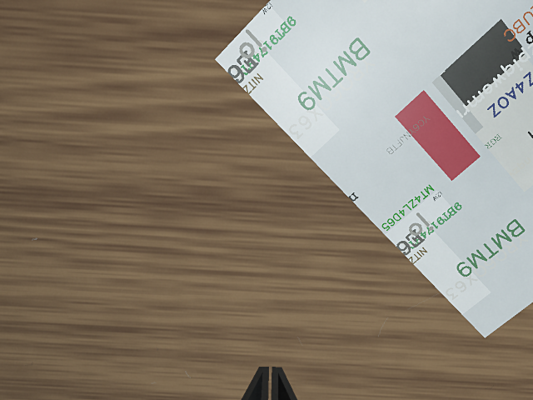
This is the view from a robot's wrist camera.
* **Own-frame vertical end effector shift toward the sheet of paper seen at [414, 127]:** Up.
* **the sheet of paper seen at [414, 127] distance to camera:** 306 millimeters.
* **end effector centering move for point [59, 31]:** Left: 140 millimeters, up: 104 millimeters.
